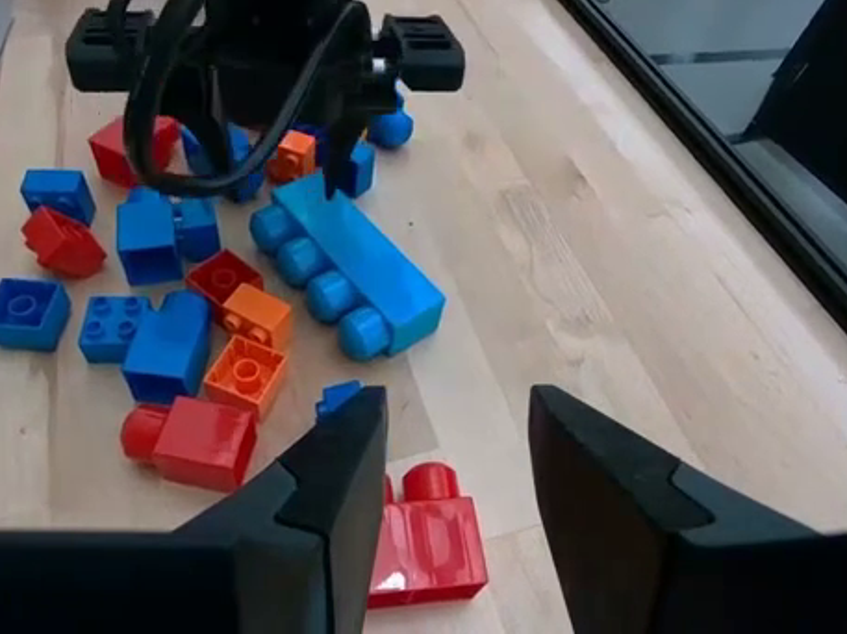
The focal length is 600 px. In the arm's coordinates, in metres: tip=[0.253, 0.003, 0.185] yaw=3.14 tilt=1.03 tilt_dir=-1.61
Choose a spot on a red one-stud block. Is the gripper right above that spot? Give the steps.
Red one-stud block: pixel (193, 438)
Where the gripper would land: (399, 624)
Offset right in the picture ≈ -0.097 m
Offset up in the picture ≈ 0.069 m
Picture right, in the arm's axes = (cos(yaw), sin(yaw)) = (cos(3.14), sin(3.14)) = (-1.000, 0.002)
Picture up, in the arm's axes = (-sin(yaw), cos(yaw)) = (-0.002, -1.000)
Move = offset right * picture right + offset up * picture up = -0.097 * (-1.000, 0.002) + 0.069 * (-0.002, -1.000) = (0.097, -0.069) m
New position = tip + move = (0.253, 0.003) + (0.097, -0.069) = (0.350, -0.066) m
Length of the move = sqrt(0.097^2 + (-0.069)^2) = 0.119 m
Lined up (within 0.02 m)? 0.119 >= 0.02, so no
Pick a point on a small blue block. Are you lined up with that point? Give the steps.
Small blue block: pixel (56, 190)
Where the gripper would land: (399, 624)
Offset right in the picture ≈ -0.207 m
Offset up in the picture ≈ 0.221 m
Picture right, in the arm's axes = (cos(yaw), sin(yaw)) = (cos(3.14), sin(3.14)) = (-1.000, 0.002)
Picture up, in the arm's axes = (-sin(yaw), cos(yaw)) = (-0.002, -1.000)
Move = offset right * picture right + offset up * picture up = -0.207 * (-1.000, 0.002) + 0.221 * (-0.002, -1.000) = (0.207, -0.221) m
New position = tip + move = (0.253, 0.003) + (0.207, -0.221) = (0.460, -0.218) m
Length of the move = sqrt(0.207^2 + (-0.221)^2) = 0.303 m
Lined up (within 0.02 m)? 0.303 >= 0.02, so no
